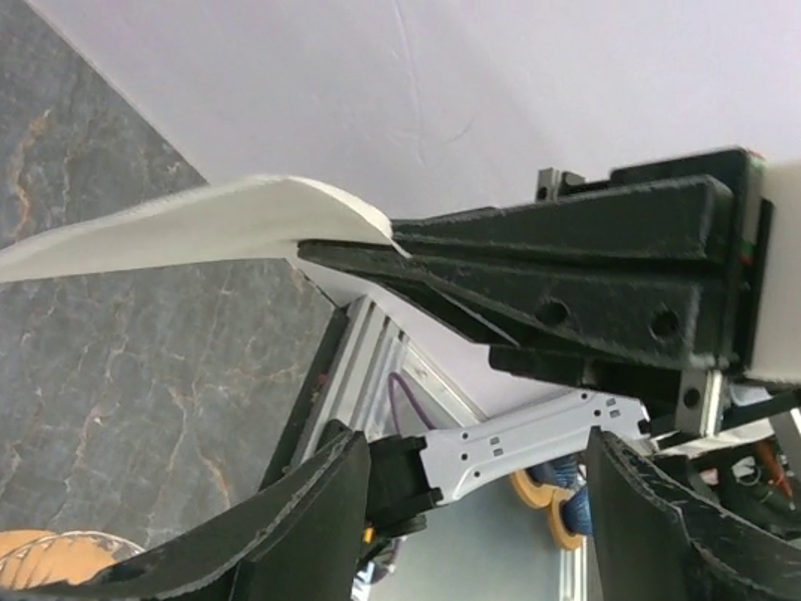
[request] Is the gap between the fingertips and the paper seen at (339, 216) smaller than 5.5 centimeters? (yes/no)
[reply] no
